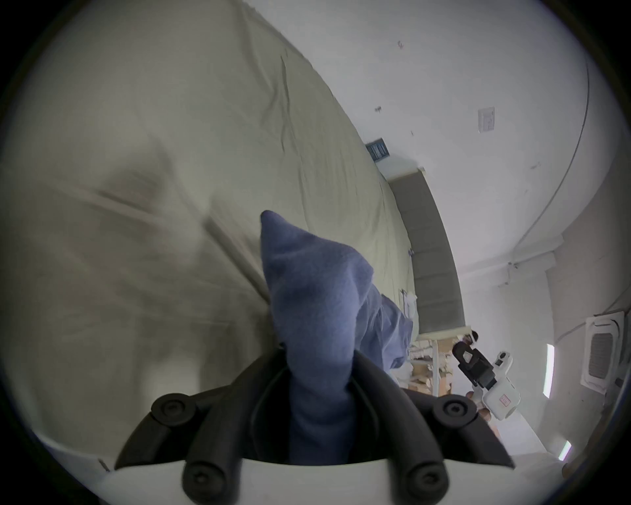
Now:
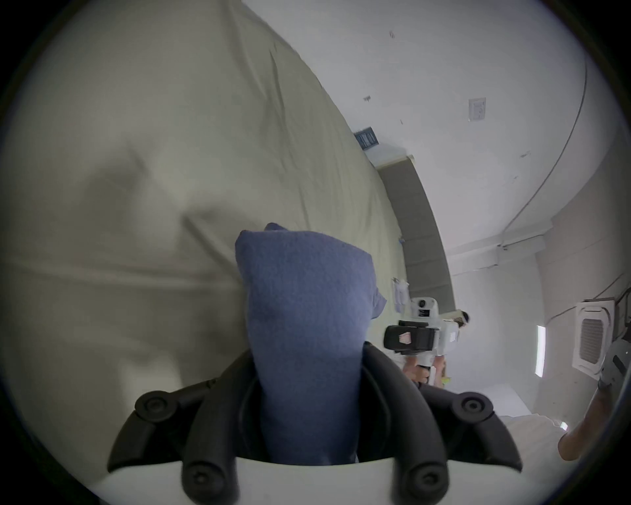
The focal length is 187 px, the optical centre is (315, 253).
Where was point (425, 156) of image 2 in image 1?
[437, 168]
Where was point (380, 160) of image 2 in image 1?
[391, 173]
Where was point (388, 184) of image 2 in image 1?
[399, 196]
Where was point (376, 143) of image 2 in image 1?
[387, 155]
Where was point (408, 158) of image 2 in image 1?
[419, 170]
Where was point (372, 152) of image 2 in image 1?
[383, 164]
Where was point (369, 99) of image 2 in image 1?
[379, 109]
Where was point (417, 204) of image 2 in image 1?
[427, 216]
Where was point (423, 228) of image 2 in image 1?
[433, 241]
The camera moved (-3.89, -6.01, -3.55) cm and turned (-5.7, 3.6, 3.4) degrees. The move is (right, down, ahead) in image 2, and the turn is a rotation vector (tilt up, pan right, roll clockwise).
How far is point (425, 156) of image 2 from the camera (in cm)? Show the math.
Match in image 1: (437, 168)
Lens distortion: too large to triangulate
Depth by eye ≈ 123.1 cm
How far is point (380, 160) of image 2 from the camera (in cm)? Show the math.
Match in image 1: (391, 173)
Lens distortion: too large to triangulate
Depth by eye ≈ 132.5 cm
